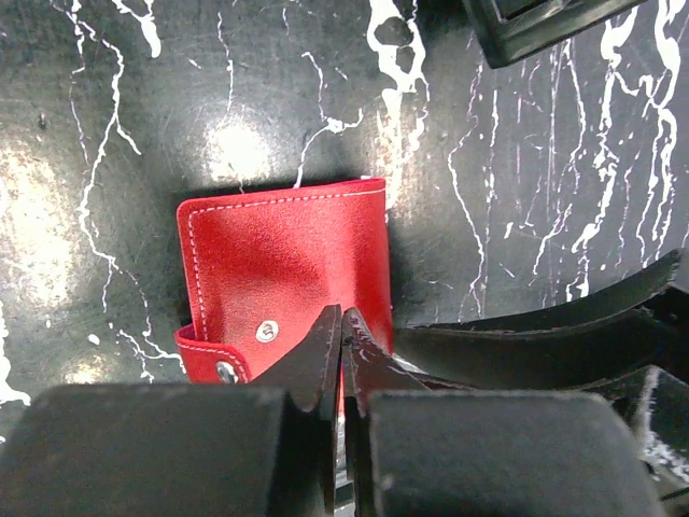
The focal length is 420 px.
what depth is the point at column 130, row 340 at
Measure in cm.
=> I'd estimate 15.6 cm.
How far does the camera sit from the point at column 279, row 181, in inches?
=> I'd estimate 6.4 in.
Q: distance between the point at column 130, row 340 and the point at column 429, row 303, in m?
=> About 0.133 m, straight-line.
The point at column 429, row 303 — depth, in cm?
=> I'd say 20.9 cm.
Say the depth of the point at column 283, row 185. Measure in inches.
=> The camera is 6.4 in from the point at column 283, row 185.
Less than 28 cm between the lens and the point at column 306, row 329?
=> yes
